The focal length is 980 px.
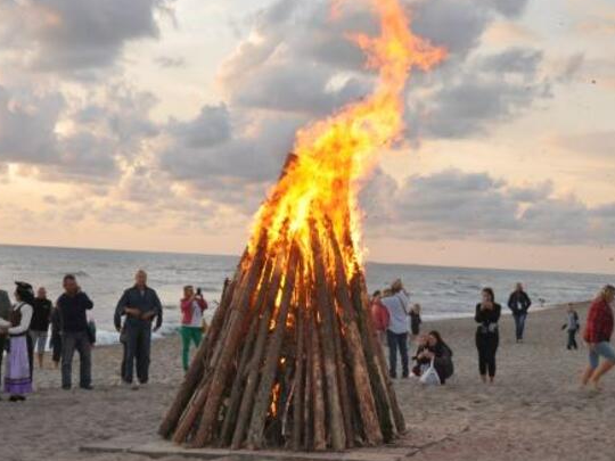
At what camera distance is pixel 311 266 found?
1024 cm

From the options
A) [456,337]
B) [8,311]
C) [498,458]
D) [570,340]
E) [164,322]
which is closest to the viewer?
[498,458]

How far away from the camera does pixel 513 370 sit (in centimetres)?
2008

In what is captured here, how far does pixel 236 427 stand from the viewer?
9.82 m

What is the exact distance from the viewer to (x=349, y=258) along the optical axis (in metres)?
10.8

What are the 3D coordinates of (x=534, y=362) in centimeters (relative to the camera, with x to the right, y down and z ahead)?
(519, 302, 2238)

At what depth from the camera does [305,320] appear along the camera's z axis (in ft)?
32.9

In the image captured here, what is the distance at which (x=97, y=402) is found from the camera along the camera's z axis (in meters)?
13.6

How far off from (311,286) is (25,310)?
18.5ft

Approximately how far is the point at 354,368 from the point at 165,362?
1321 cm

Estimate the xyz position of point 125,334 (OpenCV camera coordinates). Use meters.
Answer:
(-2.88, 1.64, 15.45)

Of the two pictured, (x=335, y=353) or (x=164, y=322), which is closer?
(x=335, y=353)

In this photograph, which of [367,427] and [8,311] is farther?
[8,311]

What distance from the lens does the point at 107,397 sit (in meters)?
14.1

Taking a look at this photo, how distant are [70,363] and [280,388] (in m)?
6.35

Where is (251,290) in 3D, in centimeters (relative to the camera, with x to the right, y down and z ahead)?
(-59, 63, 1016)

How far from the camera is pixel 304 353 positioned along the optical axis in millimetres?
9920

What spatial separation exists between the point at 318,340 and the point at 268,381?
0.67 metres

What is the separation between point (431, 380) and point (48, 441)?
7230 mm

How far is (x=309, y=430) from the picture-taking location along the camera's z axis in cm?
971

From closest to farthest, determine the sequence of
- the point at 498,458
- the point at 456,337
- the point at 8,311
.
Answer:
1. the point at 498,458
2. the point at 8,311
3. the point at 456,337

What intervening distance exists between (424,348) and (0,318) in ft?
22.6

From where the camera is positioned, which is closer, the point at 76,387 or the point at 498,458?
the point at 498,458
